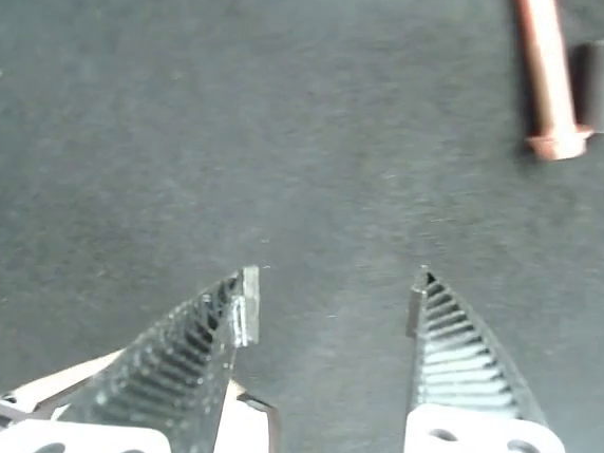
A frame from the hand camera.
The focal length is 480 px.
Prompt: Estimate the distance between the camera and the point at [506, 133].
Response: 192 millimetres

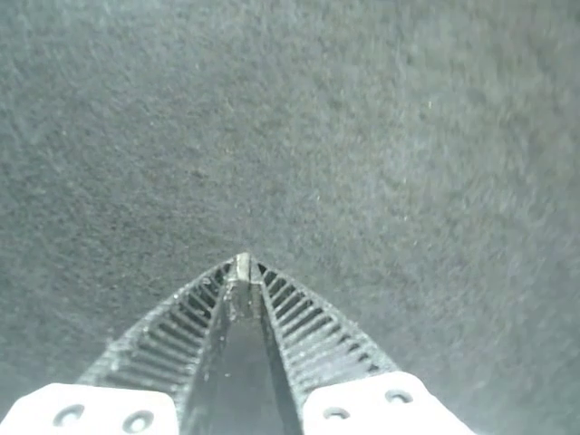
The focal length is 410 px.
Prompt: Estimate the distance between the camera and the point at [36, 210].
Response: 131 millimetres

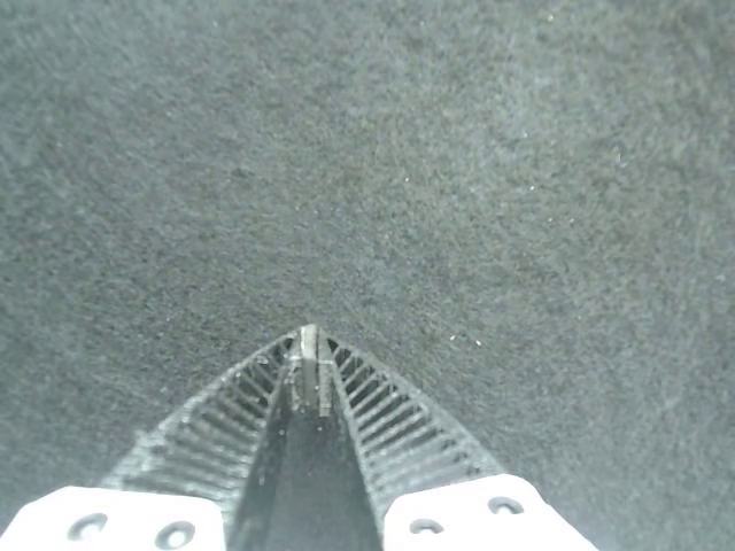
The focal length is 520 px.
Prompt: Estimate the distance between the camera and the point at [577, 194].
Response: 129 millimetres

